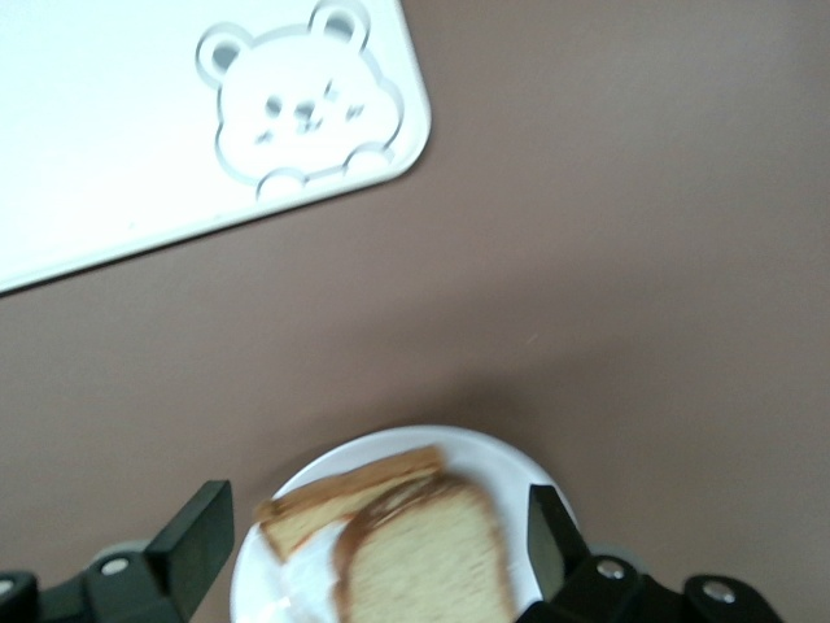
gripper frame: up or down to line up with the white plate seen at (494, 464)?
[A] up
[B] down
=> B
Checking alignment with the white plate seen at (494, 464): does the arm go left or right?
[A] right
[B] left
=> A
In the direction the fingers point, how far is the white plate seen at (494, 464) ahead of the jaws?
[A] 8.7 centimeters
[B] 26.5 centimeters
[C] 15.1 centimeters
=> C
